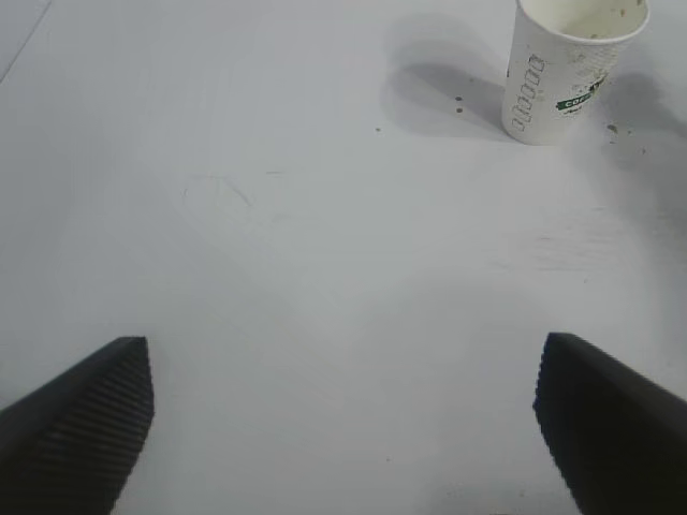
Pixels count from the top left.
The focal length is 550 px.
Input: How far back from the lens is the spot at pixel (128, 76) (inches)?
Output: ~19.8 in
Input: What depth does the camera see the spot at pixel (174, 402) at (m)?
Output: ~0.340 m
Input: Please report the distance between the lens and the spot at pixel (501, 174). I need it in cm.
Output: ~42.5 cm
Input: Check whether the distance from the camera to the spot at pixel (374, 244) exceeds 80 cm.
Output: no
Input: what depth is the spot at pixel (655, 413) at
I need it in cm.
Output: ~8.7 cm
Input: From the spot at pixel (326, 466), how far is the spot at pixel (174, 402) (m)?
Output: ~0.101 m
